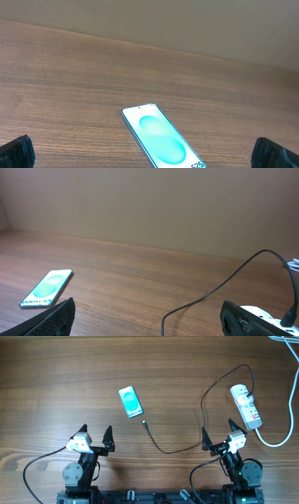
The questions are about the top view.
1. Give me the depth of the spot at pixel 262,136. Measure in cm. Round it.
43 centimeters
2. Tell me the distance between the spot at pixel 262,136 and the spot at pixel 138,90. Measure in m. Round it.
0.25 meters
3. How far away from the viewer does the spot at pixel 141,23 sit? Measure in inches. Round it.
24 inches
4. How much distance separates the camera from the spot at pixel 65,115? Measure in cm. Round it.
34 centimeters
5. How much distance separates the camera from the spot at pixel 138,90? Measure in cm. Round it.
45 centimeters
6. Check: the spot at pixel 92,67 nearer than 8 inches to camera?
No
